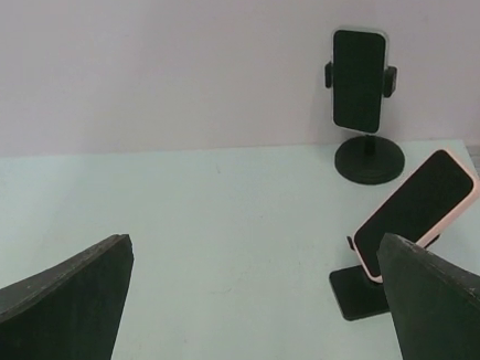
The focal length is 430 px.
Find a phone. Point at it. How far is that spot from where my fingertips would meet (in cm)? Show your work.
Where the fingertips would meet: at (254, 243), depth ≈ 14.9 cm
Phone: at (443, 188), depth ≈ 42.4 cm
Forward = object depth - fingertip depth = 42.4 - 14.9 = 27.5 cm
Right of the fingertips ≈ 18.4 cm
Down from the fingertips ≈ -2.3 cm
Straight-line distance = √(forward² + right² + down²) = √(27.5² + 18.4² + (-2.3)²) = 33.2 cm
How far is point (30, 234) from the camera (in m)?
0.668
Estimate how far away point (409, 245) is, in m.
0.127
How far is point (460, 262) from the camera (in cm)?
54.6
